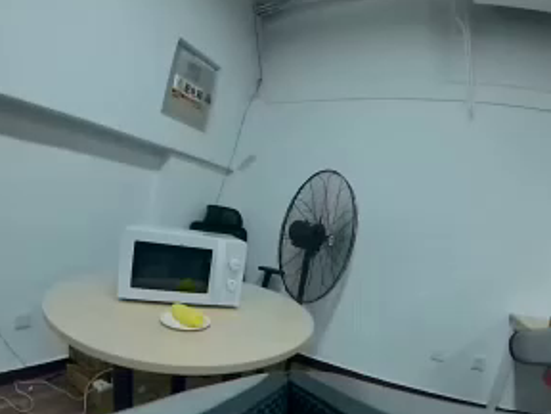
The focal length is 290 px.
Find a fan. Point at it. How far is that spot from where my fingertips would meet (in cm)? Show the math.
Where the fingertips would meet: pixel (295, 368), depth ≈ 11.0 cm
Fan: pixel (320, 221), depth ≈ 170.4 cm
Ahead = object depth - fingertip depth = 170.4 - 11.0 = 159.4 cm
Right of the fingertips ≈ 25.6 cm
Down from the fingertips ≈ -13.7 cm
Total distance = √(ahead² + right² + down²) = √(159.4² + 25.6² + (-13.7)²) = 162.0 cm
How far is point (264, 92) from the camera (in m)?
2.408
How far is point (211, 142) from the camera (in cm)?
215.9
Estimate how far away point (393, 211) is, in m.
1.921
